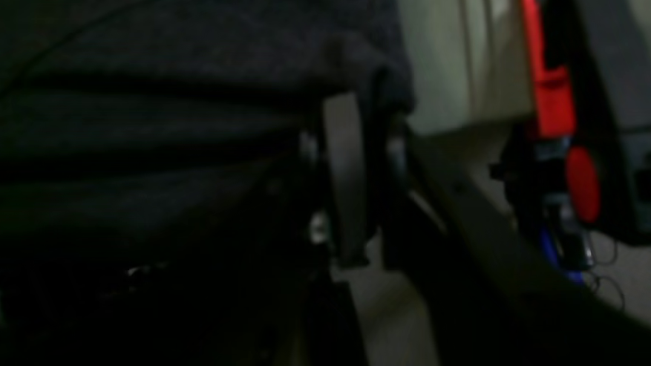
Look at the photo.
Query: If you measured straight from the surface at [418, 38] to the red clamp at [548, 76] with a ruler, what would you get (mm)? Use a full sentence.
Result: From the surface at [418, 38] to the red clamp at [548, 76] it is 49 millimetres.
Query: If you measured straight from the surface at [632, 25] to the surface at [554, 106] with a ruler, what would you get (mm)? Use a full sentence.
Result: From the surface at [632, 25] to the surface at [554, 106] it is 38 millimetres.
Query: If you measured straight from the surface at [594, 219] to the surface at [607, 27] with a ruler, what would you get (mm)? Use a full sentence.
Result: From the surface at [594, 219] to the surface at [607, 27] it is 55 millimetres.
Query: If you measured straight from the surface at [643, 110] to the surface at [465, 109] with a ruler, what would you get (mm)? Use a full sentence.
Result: From the surface at [643, 110] to the surface at [465, 109] it is 62 millimetres.
